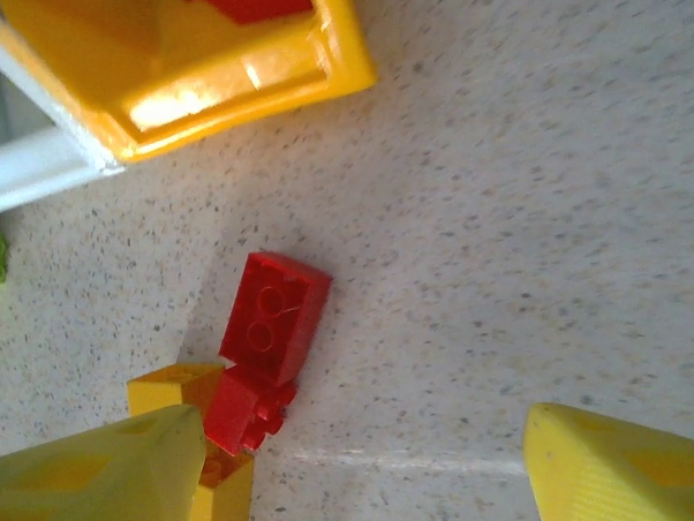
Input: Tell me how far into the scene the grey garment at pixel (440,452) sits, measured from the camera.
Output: I can't spot any grey garment.
